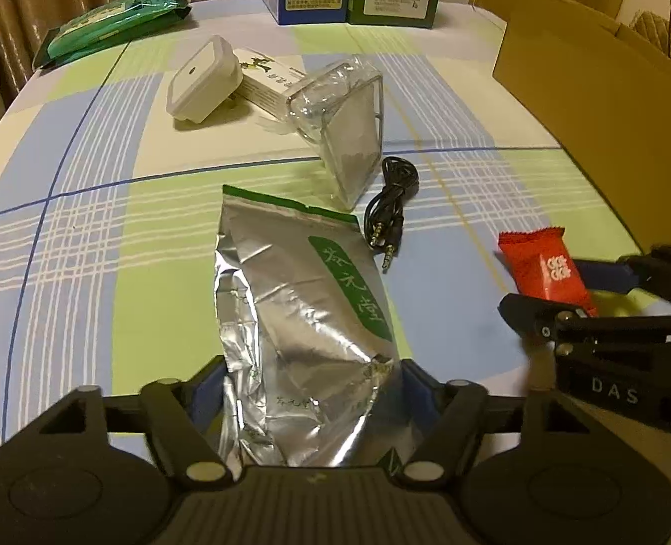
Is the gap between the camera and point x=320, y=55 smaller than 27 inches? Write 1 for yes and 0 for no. 1
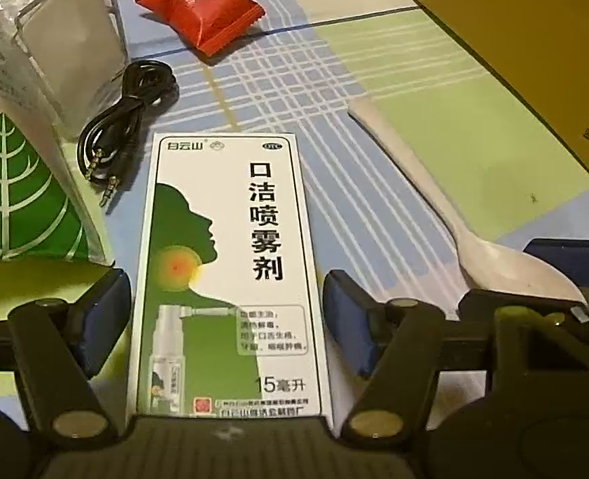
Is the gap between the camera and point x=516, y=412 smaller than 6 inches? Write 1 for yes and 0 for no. 1
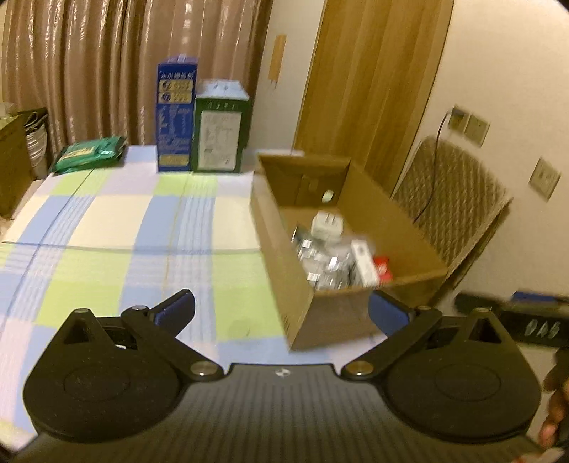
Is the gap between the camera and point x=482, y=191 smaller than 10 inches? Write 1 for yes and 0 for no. 0
